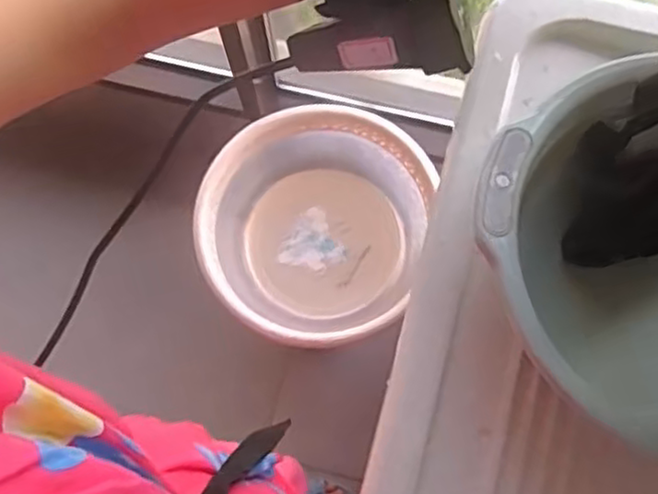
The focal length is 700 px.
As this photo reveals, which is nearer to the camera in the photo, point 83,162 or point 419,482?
point 419,482

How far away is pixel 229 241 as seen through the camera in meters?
1.147

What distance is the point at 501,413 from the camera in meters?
0.599

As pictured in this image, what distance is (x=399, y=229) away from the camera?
1164 mm

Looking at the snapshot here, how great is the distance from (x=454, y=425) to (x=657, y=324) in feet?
0.628

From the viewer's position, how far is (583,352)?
0.608m

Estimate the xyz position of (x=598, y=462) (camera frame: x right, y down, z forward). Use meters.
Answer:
(0.222, 0.177, 0.578)

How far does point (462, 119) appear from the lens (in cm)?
66.5

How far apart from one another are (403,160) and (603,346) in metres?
0.546

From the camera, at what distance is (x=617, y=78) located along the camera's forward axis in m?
0.546

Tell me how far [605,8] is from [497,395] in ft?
1.244

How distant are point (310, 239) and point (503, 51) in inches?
22.06

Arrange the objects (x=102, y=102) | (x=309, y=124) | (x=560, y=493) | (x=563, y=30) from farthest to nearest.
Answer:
(x=102, y=102), (x=309, y=124), (x=563, y=30), (x=560, y=493)

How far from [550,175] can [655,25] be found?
173 mm

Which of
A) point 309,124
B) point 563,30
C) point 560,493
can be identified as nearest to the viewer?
point 560,493

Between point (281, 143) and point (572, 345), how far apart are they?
64.2 cm

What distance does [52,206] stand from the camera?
136.3 centimetres

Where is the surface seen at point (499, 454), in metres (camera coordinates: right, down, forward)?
(0.143, 0.175, 0.591)

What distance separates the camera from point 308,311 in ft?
3.726

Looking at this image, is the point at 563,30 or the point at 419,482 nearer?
the point at 419,482

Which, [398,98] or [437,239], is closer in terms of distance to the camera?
[437,239]

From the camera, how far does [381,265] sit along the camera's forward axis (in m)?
1.145

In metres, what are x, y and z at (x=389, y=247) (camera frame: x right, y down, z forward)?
(0.100, 0.001, 1.162)
